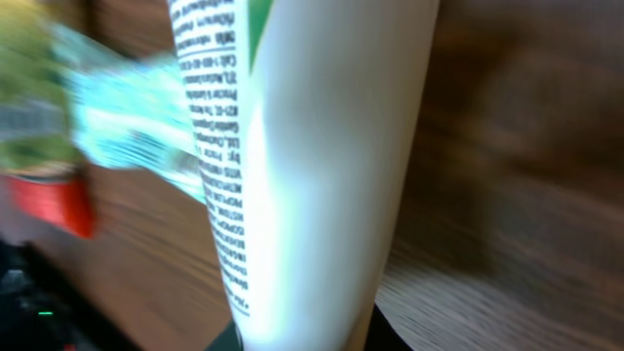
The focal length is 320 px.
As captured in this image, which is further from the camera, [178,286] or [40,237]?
[40,237]

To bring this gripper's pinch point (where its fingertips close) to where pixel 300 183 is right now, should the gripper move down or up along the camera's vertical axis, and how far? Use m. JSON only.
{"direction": "up", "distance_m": 0.033}

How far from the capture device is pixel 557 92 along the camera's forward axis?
0.092 metres

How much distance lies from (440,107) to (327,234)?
0.246ft

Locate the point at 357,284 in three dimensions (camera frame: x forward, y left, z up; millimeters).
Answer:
(62, -9, -22)

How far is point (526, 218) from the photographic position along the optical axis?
0.350 feet

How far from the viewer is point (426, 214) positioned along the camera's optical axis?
0.409 ft

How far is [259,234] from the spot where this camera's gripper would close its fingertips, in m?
0.044

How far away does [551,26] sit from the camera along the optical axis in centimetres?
8.8

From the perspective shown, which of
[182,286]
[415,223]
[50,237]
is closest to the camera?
[415,223]

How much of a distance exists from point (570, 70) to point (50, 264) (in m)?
0.554

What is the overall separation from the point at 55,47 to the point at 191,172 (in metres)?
0.124

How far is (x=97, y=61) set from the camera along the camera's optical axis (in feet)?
0.567

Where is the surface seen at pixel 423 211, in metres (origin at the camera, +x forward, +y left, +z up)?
(0.125, -0.045, -0.015)

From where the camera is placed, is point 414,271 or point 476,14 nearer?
point 476,14

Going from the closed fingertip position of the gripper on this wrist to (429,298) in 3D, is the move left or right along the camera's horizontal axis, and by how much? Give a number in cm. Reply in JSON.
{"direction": "right", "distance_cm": 5.2}

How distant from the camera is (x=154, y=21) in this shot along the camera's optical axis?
0.555 feet

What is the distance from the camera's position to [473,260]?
0.121 meters

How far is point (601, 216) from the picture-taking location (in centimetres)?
9.6

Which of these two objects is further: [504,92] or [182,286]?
[182,286]

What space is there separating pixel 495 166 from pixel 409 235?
1.70 inches

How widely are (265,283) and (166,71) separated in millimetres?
120

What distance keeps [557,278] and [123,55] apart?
9.55 inches

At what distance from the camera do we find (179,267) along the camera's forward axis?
24.0 centimetres

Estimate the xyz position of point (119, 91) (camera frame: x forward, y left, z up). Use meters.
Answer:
(0.164, 0.099, 0.043)

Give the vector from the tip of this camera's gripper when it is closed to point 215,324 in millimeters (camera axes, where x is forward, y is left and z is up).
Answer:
(144, 71, -79)

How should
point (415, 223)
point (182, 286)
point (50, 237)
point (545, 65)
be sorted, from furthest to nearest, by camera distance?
1. point (50, 237)
2. point (182, 286)
3. point (415, 223)
4. point (545, 65)
